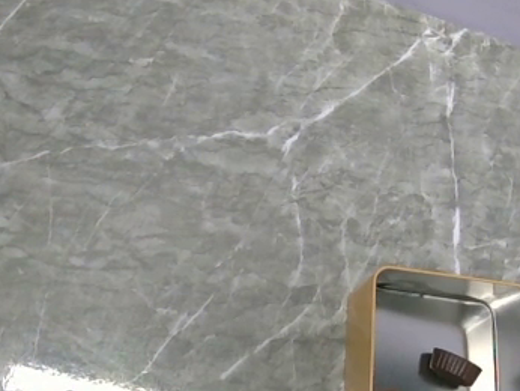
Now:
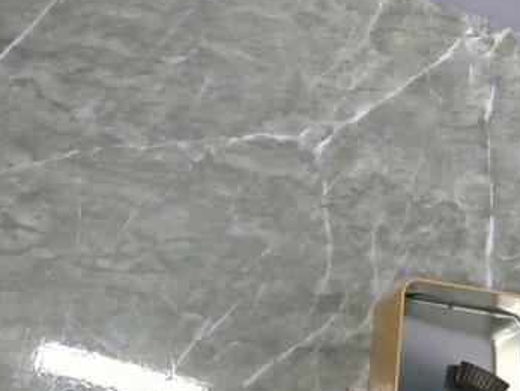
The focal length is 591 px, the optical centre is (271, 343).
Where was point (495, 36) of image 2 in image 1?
[452, 36]
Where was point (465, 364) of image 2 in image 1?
[438, 351]
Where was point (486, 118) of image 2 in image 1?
[447, 113]
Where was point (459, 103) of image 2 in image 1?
[421, 99]
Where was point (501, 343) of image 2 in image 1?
[471, 330]
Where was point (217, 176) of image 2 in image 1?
[187, 174]
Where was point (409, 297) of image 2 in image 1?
[380, 286]
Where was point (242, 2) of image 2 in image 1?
[207, 5]
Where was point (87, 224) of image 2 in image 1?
[59, 223]
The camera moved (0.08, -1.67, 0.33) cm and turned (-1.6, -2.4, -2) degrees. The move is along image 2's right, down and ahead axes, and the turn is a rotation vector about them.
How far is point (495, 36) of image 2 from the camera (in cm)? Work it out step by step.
In image 1: (452, 36)
Lens distortion: small
Without the rotation = (452, 36) rotated by (1.6, 2.4, 2) degrees = (494, 17)
Disparity in y = 17 - 36 = -19 px
Pixels from centre = 17 - 343 = -326 px
Depth = (focal length * move down - pixels from centre * move ahead) / disparity = (591 * (-1.67) - (-326) * 0.33) / (-19) = (-986.97 - (-107.58)) / (-19) = -879.39 / (-19) = 46.3 cm
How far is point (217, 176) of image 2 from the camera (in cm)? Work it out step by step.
In image 1: (187, 174)
Lens distortion: small
Without the rotation = (187, 174) rotated by (1.6, 2.4, 2) degrees = (218, 154)
Disparity in y = 154 - 176 = -22 px
Pixels from centre = 154 - 343 = -189 px
Depth = (focal length * move down - pixels from centre * move ahead) / disparity = (591 * (-1.67) - (-189) * 0.33) / (-22) = (-986.97 - (-62.37)) / (-22) = -924.6 / (-22) = 42.0 cm
